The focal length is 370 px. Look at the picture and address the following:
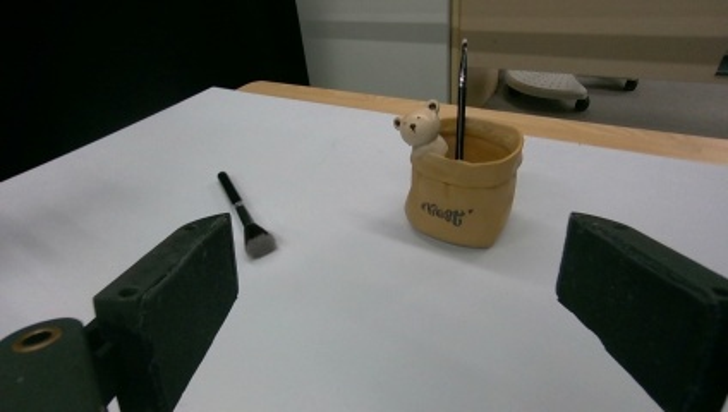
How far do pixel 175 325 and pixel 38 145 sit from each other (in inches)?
51.54

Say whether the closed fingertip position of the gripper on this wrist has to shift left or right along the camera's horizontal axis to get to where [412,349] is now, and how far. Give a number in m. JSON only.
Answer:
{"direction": "right", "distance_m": 0.021}

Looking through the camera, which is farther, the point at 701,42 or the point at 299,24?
the point at 299,24

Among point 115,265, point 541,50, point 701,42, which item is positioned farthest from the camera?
point 541,50

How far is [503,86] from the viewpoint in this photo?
6.553 ft

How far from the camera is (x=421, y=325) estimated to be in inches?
9.34

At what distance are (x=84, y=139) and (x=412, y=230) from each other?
1227mm

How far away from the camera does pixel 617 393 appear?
0.190 metres

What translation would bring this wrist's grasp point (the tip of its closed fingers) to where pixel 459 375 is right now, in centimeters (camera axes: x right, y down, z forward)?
(4.5, 8.9, 9.6)

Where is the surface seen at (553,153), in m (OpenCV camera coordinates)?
(0.192, -0.053, 0.375)

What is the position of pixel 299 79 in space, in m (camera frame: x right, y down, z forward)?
(-0.290, -0.577, 1.707)

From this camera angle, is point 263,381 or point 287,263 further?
point 287,263

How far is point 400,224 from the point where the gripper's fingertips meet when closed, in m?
0.206

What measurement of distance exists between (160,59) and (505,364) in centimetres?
144.4

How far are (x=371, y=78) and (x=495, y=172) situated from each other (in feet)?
5.085

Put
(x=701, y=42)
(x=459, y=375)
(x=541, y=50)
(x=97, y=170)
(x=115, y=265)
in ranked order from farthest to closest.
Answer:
1. (x=541, y=50)
2. (x=701, y=42)
3. (x=97, y=170)
4. (x=115, y=265)
5. (x=459, y=375)

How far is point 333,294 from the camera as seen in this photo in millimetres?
266

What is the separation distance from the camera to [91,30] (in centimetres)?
108.2

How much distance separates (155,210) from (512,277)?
0.342 m

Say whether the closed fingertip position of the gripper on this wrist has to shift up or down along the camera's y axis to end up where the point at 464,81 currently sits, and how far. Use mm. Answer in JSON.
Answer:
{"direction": "up", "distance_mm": 101}

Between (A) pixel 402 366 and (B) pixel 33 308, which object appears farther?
(B) pixel 33 308

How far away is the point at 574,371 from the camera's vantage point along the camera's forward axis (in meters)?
0.202

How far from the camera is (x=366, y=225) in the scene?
32.1cm

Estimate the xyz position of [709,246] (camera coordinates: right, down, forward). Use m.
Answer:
(0.242, 0.028, 0.258)

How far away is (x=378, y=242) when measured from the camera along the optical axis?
30.2cm

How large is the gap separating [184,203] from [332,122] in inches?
8.34

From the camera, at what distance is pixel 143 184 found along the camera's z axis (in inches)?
16.82
